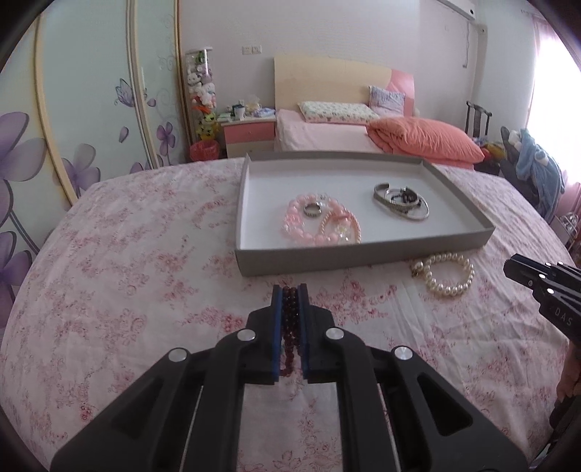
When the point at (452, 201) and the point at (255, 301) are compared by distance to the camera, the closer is the point at (255, 301).
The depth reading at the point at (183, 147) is 1.81m.
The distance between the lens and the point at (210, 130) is 1.77m.
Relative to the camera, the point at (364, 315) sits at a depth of 0.17m.
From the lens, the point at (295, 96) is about 1.79m away.
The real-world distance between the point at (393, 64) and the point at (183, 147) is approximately 2.31m.
